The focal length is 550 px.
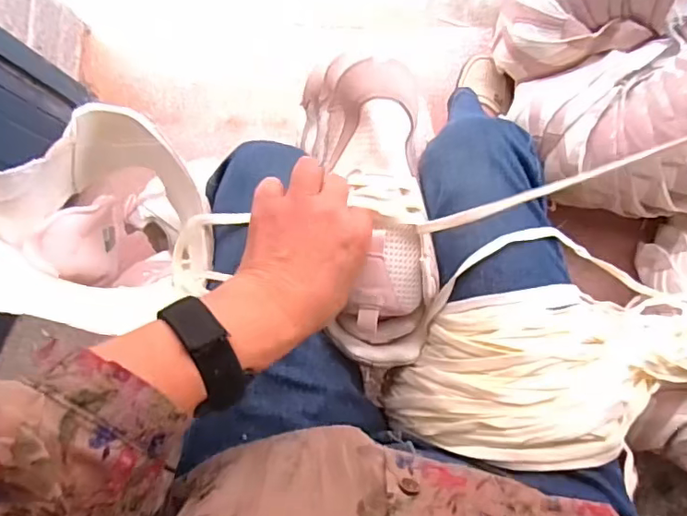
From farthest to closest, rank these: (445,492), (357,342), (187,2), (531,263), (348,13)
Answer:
(187,2) → (348,13) → (357,342) → (531,263) → (445,492)

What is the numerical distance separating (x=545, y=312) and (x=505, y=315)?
29 millimetres

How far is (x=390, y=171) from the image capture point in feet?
1.406

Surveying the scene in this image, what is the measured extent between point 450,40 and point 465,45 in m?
0.028

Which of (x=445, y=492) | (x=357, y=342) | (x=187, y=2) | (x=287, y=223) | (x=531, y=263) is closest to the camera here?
(x=445, y=492)

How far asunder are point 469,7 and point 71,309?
0.823 metres

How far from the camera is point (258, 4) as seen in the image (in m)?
1.029

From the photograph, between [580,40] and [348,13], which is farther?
[348,13]

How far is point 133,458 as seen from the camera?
0.263 metres

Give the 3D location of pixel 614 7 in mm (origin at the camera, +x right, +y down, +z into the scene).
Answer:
(366, -336, 730)

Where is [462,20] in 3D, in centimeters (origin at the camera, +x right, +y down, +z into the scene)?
(20.7, -40.9, 95.5)

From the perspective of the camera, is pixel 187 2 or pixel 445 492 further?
pixel 187 2

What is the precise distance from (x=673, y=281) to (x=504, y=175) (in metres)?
0.408

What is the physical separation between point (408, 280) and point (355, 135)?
0.394ft

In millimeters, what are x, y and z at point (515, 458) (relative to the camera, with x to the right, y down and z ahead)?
(121, 140, 376)

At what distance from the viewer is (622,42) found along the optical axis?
0.761 metres

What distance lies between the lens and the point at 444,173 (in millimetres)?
445

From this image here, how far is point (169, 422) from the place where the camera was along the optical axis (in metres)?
0.270

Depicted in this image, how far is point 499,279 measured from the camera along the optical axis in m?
0.407

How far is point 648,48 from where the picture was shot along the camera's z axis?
29.34 inches

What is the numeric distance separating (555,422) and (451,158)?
0.217m

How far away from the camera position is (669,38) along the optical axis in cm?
72.4

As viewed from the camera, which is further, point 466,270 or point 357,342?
point 357,342
